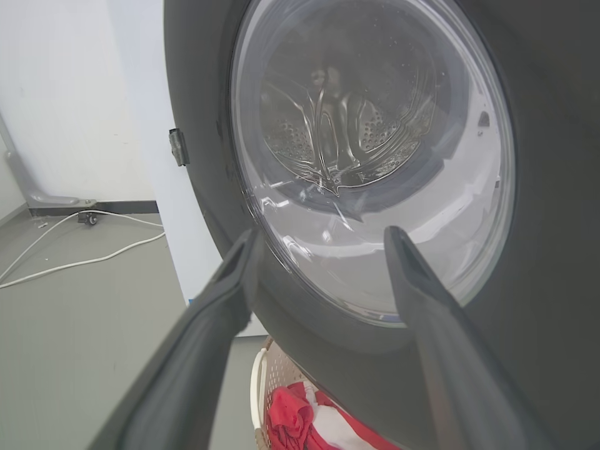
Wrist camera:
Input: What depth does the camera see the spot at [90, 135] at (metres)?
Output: 1.009m
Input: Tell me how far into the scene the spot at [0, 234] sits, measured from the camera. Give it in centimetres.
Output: 102.3cm
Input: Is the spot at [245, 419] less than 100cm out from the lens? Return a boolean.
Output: true
